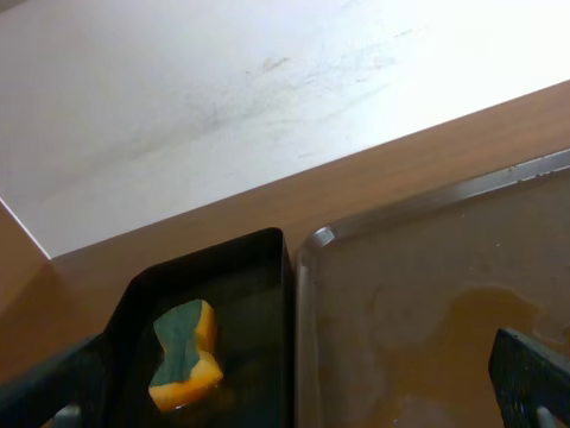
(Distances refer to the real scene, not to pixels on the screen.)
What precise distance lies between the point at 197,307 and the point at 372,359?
175 millimetres

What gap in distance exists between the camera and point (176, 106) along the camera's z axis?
0.59 m

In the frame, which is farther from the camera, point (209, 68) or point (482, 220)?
point (209, 68)

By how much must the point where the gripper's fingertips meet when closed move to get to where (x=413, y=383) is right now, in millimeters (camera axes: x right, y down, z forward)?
(83, 80, 160)

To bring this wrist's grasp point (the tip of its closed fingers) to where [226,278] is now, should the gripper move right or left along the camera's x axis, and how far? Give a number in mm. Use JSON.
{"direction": "left", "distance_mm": 70}

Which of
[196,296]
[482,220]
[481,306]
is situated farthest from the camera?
[196,296]

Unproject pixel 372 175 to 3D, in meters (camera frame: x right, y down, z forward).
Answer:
(0.121, -0.053, 0.530)

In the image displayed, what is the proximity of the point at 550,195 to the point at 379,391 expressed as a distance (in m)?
0.25

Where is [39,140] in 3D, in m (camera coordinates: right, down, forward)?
(-0.391, -0.117, 0.630)

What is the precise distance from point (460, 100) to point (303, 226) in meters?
0.32

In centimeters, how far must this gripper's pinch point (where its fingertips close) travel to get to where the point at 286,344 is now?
21.4

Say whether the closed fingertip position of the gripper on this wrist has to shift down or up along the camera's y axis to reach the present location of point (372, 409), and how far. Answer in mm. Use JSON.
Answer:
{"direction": "down", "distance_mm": 95}

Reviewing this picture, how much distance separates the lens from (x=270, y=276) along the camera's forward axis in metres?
0.42

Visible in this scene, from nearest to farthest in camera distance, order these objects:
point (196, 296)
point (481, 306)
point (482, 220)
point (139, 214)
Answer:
point (481, 306), point (482, 220), point (196, 296), point (139, 214)

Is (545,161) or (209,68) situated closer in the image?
(545,161)

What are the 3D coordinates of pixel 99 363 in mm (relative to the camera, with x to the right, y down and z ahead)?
(-43, 35, 91)

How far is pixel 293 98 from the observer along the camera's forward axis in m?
0.58

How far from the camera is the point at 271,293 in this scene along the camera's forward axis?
39.2 cm

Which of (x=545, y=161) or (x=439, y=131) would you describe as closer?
(x=545, y=161)

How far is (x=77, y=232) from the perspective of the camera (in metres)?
0.71

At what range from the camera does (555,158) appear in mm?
382

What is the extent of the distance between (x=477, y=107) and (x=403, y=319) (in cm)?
41.8

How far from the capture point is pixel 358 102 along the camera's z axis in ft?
1.89

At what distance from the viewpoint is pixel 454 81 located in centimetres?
55.6

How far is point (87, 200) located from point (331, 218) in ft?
1.48

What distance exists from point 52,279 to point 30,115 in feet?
0.86

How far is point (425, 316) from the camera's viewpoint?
0.30 meters
